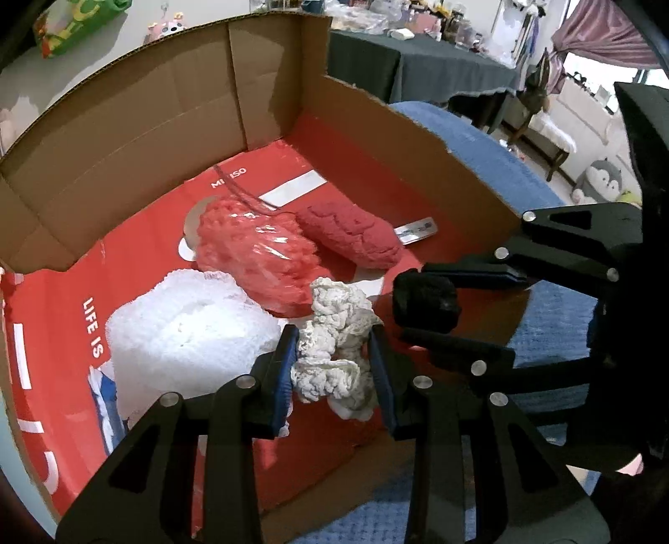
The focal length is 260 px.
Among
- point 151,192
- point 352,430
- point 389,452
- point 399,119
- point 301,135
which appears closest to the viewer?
point 389,452

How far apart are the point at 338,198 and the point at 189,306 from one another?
150mm

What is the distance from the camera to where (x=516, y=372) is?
0.254ft

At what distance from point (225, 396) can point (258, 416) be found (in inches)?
0.49

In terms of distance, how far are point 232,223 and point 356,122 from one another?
0.135 meters

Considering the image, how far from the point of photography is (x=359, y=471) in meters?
0.096

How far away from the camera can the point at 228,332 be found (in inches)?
4.04

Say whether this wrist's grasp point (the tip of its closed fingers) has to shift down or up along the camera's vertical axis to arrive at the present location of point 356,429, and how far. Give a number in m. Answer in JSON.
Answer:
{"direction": "down", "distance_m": 0.056}

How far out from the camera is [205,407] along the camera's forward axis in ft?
0.221

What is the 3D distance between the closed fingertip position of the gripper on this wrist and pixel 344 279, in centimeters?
5.0

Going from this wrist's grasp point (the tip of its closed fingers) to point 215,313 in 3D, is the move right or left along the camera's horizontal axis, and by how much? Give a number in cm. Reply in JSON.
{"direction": "left", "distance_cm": 5.0}

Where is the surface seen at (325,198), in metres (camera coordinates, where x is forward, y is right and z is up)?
(0.210, -0.005, 0.057)

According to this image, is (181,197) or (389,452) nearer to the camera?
(389,452)

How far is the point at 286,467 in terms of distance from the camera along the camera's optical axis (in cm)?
10.9

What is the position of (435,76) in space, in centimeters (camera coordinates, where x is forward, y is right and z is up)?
(59.2, 32.1, 59.2)

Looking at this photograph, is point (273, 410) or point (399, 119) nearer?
point (273, 410)

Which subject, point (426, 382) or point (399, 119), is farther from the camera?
point (399, 119)

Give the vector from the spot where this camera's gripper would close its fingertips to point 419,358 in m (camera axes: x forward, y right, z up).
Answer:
(0.010, 0.052, -0.020)

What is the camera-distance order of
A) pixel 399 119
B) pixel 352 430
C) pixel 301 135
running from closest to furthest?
1. pixel 352 430
2. pixel 399 119
3. pixel 301 135

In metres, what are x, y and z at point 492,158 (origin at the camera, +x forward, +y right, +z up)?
(0.275, 0.216, 0.146)

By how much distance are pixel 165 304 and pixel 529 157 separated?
248.5cm

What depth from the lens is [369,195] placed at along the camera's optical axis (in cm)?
20.4

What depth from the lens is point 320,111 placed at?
0.702ft

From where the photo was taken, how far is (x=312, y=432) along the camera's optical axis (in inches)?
4.80

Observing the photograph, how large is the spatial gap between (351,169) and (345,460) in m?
0.214

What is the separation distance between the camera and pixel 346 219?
157 mm

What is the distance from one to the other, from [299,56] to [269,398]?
254 mm
